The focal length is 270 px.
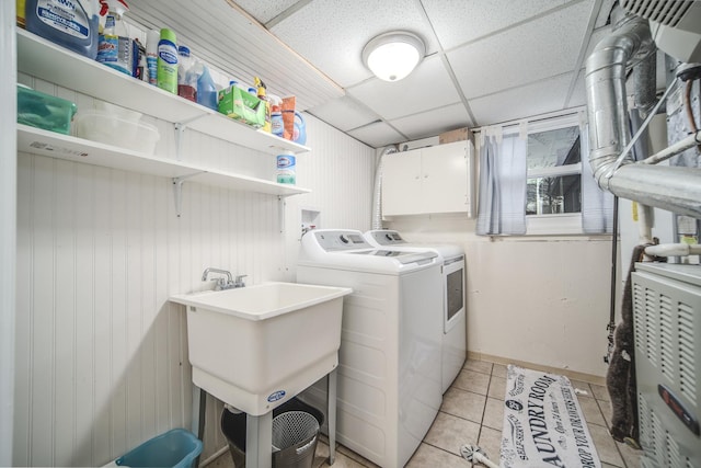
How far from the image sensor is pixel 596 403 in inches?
77.5

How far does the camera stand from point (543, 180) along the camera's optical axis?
2557mm

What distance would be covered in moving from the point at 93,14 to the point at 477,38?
5.58ft

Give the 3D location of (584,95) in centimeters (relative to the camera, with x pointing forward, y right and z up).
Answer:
(208, 183, 108)

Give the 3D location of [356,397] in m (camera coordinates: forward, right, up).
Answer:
(1.55, 0.04, -0.96)

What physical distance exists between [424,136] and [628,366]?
2.49 m

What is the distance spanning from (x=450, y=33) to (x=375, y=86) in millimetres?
616

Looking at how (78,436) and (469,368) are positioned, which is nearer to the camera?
(78,436)

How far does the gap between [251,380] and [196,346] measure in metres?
0.43

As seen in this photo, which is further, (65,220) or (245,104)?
(245,104)

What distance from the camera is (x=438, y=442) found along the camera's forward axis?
166 cm

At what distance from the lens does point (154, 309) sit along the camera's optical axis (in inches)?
52.6

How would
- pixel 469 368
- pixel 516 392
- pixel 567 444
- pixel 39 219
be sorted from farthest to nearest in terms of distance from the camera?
pixel 469 368, pixel 516 392, pixel 567 444, pixel 39 219

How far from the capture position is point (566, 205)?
2.44m

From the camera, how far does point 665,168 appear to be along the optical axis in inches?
33.7

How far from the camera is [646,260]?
3.75 feet

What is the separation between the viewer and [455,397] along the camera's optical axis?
2.11 metres

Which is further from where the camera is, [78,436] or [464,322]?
[464,322]

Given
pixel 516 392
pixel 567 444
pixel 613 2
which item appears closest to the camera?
pixel 613 2

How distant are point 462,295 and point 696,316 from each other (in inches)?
81.2

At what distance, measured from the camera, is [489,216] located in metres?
2.57

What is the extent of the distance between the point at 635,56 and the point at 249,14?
1.96 meters

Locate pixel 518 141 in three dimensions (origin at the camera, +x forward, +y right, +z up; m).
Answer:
(2.48, 1.57, 0.86)
